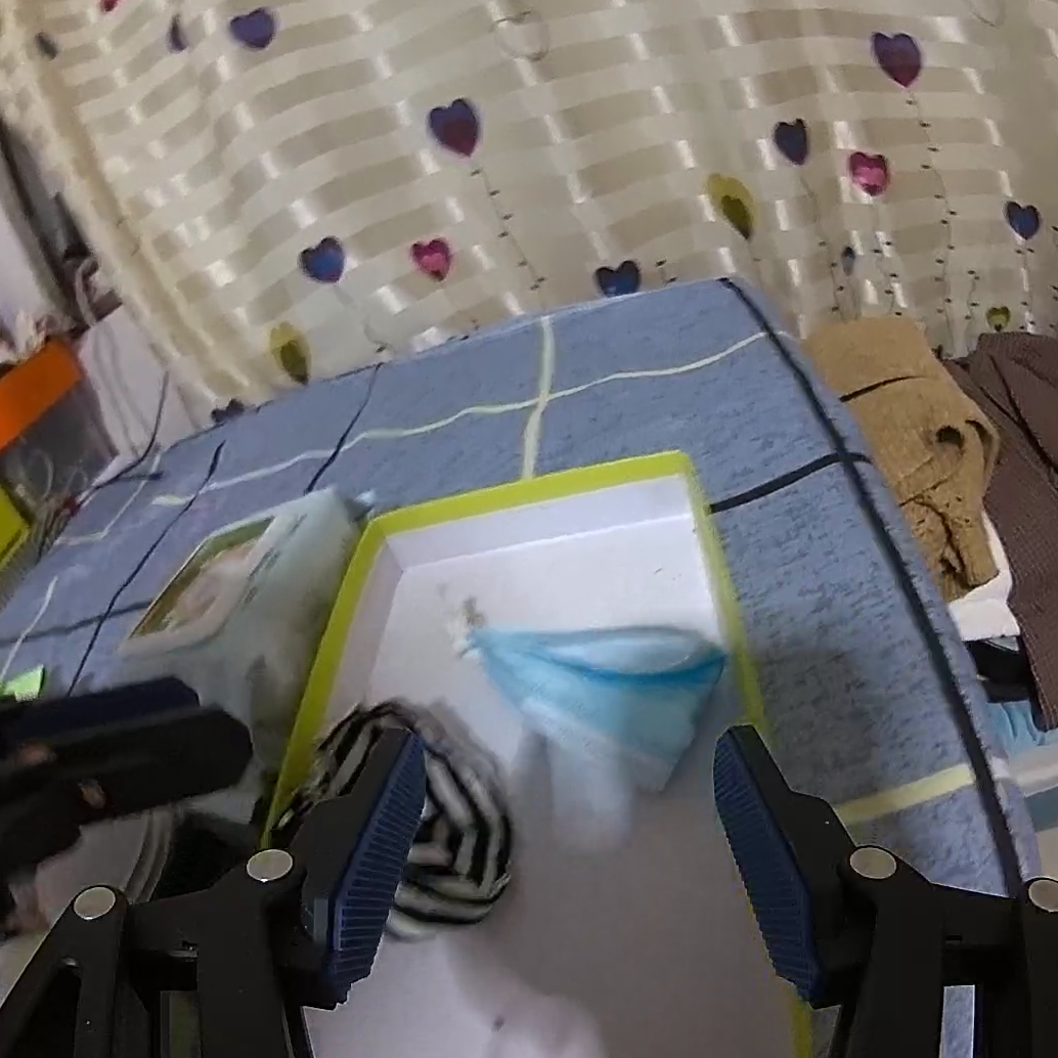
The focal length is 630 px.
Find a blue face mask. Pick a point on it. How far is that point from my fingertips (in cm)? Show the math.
Where the fingertips would meet: pixel (570, 751), depth ≈ 12.9 cm
Blue face mask: pixel (615, 702), depth ≈ 19.1 cm
Forward = object depth - fingertip depth = 19.1 - 12.9 = 6.2 cm
Right of the fingertips ≈ 1.4 cm
Down from the fingertips ≈ 0.2 cm
Straight-line distance = √(forward² + right² + down²) = √(6.2² + 1.4² + 0.2²) = 6.4 cm
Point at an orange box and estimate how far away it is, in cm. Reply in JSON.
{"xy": [41, 383], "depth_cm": 60.0}
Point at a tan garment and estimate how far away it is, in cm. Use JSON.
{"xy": [933, 443], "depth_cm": 38.7}
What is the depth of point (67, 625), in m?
0.40
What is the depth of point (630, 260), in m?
0.56
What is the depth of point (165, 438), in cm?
76.6
